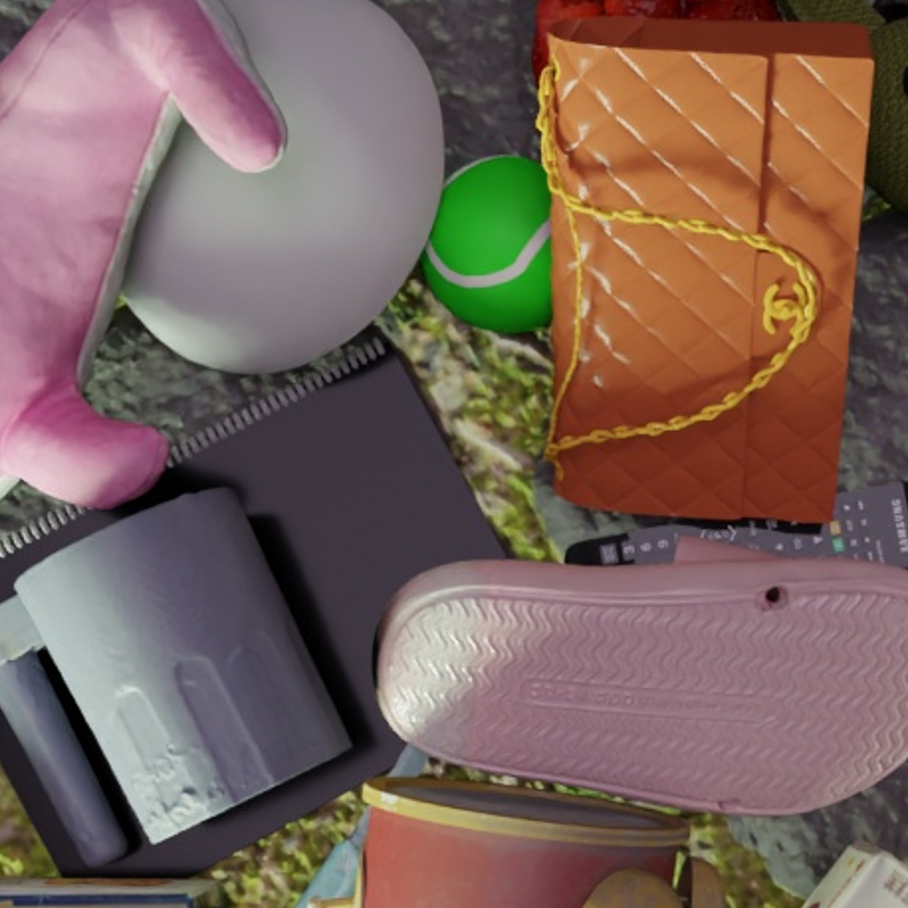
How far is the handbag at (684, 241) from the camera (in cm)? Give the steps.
Endpoints: (706, 21), (690, 517)
Physical span ≈ 17.6 cm
Span in pixels = √((706 - 690)² + (517 - 21)²) = 496 px
Focal length ≈ 1820 px
Depth = focal length · physical span / span in pixels = 1820 · 17.6 / 496 = 64.6 cm
